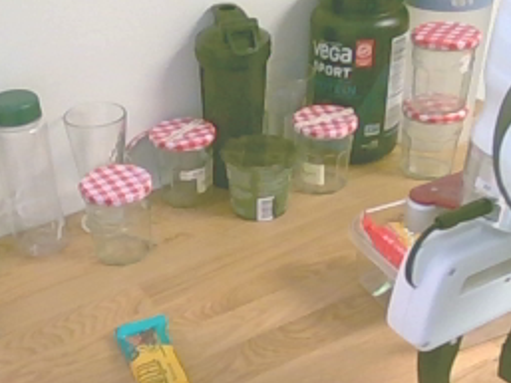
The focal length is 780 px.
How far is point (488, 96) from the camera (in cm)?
49.1
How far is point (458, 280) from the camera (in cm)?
50.6
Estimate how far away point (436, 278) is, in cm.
49.7
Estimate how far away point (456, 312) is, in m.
0.52
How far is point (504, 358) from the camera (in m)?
0.65
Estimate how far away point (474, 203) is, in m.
0.52
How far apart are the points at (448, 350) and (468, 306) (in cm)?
4.3
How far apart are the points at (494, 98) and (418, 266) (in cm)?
11.3
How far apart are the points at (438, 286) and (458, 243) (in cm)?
3.1
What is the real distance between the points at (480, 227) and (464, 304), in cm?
5.3
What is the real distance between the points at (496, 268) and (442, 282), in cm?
5.6
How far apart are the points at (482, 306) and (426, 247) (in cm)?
7.7
